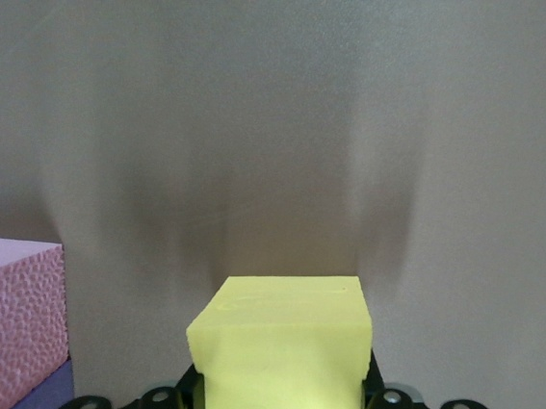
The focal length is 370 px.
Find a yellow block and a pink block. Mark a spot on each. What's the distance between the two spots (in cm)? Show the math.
Yellow block: pixel (279, 345), depth ≈ 12.6 cm
Pink block: pixel (33, 298), depth ≈ 15.5 cm
Gap across the image ≈ 10.7 cm
Depth gap = 15.5 − 12.6 = 2.9 cm
Straight-line distance = √(gap across the image² + depth gap²) = √(10.7² + 2.9²) = 11.1 cm
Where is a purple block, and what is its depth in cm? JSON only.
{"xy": [54, 392], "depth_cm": 17.3}
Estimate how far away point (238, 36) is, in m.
0.156
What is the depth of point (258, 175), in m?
0.168
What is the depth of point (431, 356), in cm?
18.9
